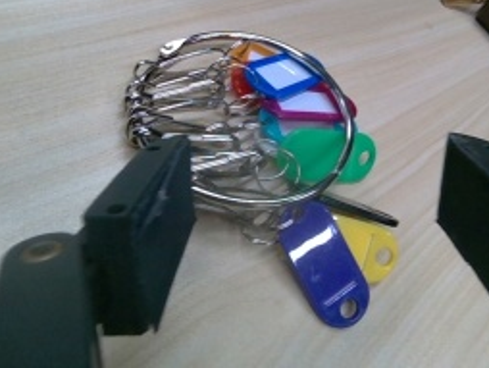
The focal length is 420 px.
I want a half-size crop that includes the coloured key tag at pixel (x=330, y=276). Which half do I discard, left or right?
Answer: left
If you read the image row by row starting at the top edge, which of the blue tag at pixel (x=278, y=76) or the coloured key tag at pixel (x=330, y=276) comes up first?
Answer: the blue tag
